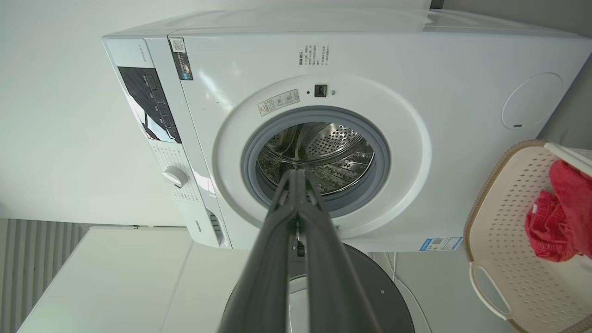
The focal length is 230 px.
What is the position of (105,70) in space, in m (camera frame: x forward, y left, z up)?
(0.965, 0.818, 0.400)

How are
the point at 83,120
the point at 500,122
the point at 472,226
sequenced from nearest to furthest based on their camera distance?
the point at 500,122
the point at 472,226
the point at 83,120

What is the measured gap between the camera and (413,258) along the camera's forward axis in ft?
3.413

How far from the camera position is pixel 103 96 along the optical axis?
3.411 ft

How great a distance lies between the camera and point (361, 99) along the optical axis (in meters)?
0.422

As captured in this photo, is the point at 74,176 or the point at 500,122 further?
the point at 74,176

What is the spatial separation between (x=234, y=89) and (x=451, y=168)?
48.2 centimetres

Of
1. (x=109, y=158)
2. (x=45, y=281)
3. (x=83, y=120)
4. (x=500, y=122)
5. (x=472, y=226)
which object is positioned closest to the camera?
(x=500, y=122)

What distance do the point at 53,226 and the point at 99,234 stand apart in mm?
469

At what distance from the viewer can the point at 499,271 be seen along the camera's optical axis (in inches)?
17.62

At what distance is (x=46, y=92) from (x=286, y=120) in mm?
1321

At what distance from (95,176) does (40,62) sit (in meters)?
0.673

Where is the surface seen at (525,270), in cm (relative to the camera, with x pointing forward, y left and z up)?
(43.9, -47.3, -22.0)

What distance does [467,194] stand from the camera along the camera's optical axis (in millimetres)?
544

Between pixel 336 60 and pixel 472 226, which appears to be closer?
pixel 336 60

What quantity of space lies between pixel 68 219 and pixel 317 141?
1.993m

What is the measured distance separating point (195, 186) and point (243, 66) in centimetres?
32.2

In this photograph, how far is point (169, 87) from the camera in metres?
0.403

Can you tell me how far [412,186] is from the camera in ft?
1.804

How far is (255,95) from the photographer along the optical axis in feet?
1.370

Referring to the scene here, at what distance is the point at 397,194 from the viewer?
0.569m

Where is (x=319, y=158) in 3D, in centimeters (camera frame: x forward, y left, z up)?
(94.4, -10.4, 2.0)

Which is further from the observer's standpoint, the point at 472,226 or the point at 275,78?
the point at 472,226
